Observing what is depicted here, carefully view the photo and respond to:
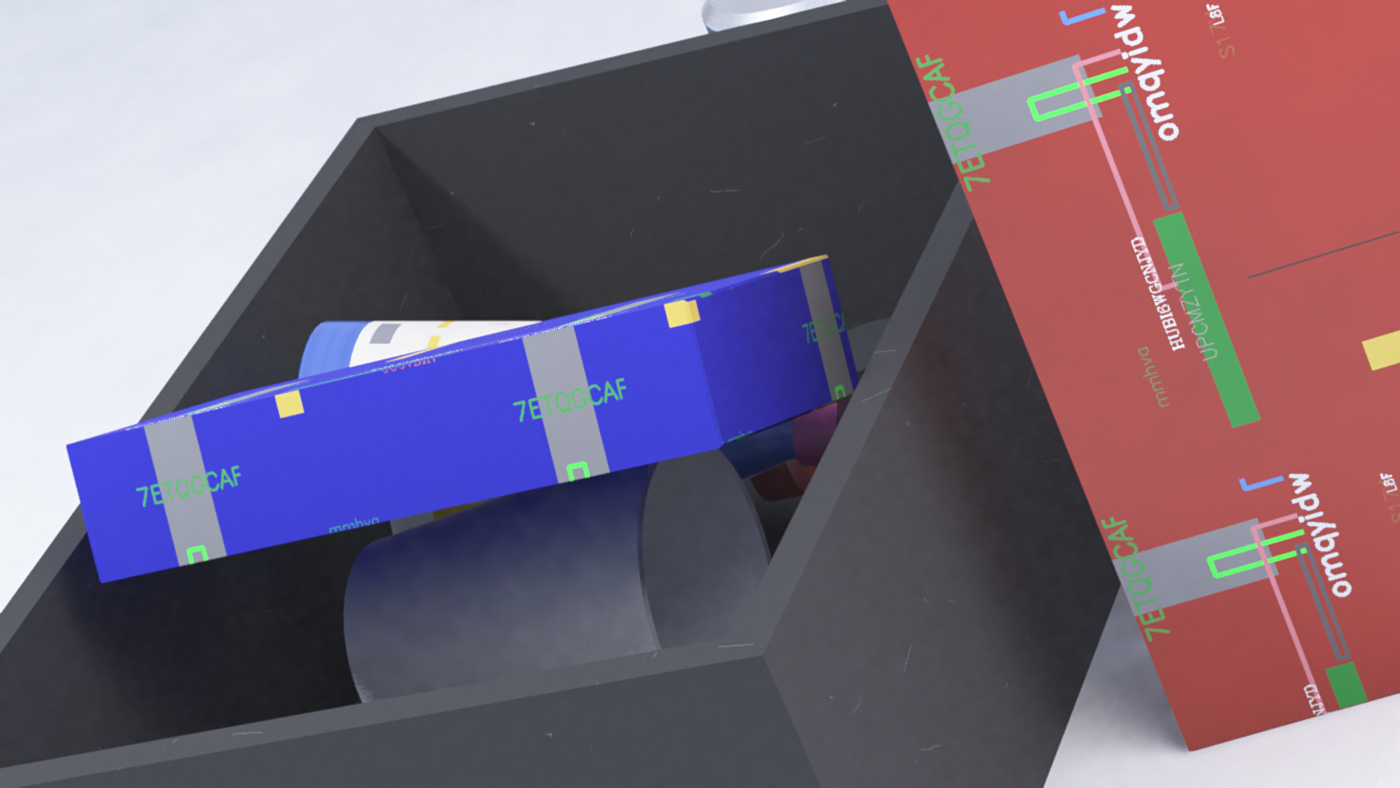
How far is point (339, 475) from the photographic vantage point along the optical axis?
1.256 meters

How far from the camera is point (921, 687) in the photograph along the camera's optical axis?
119.1 centimetres

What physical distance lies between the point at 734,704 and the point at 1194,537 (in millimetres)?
150

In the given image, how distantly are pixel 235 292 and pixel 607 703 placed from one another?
0.343 meters

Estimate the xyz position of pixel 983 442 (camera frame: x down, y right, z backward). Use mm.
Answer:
(13, 75, -1258)

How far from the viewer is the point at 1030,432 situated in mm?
1289

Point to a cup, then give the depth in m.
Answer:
[557, 578], 1.296 m

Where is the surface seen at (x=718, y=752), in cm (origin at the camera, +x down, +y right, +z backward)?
(8.5, 0.4, -113.0)

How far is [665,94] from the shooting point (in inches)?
58.21

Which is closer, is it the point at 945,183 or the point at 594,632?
the point at 594,632

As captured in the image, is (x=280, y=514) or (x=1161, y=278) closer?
(x=1161, y=278)

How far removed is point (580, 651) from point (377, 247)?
249 mm

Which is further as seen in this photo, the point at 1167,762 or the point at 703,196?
the point at 703,196

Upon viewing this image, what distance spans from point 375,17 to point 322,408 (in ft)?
2.457

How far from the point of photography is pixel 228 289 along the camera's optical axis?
5.844 feet

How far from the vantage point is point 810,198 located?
1.483m

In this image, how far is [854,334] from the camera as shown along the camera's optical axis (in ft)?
4.804

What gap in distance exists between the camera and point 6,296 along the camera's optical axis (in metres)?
1.864
